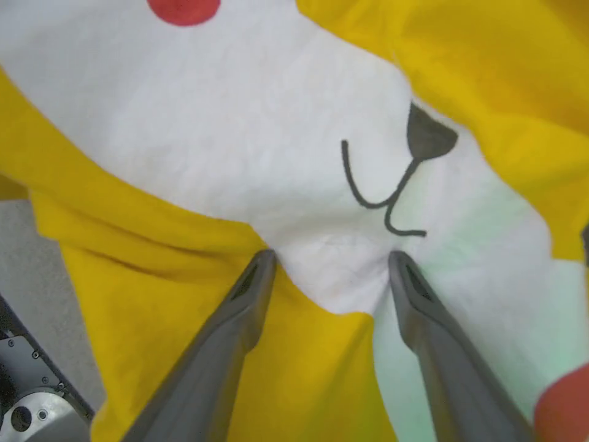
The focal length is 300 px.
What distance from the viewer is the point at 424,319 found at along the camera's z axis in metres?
0.074

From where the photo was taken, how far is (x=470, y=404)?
5.5 cm

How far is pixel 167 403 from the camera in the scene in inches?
2.38

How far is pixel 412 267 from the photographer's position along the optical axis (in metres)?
0.091

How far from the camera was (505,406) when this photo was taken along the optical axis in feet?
0.174

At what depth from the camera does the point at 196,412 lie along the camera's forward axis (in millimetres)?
60

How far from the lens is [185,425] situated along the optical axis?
0.058 m
